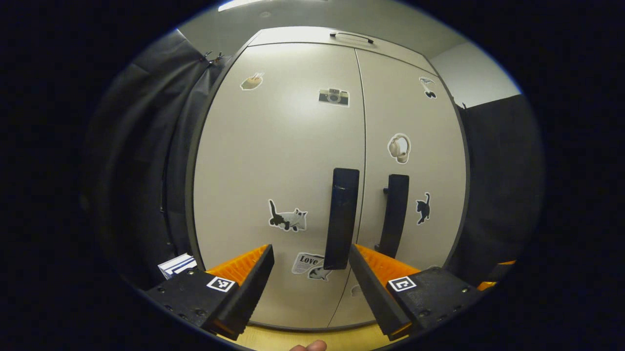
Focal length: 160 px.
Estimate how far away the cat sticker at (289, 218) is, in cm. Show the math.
Real span ~ 4.8 cm
Opposite edges: (269, 212), (306, 224)
Apparent span = sqrt((306 - 269)**2 + (224 - 212)**2) = 39 px
Distance = focal length * real span / apparent span = 160 * 4.8 / 39 = 19.7 cm
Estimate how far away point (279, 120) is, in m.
0.192
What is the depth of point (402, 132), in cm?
19.4
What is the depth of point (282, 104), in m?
0.194
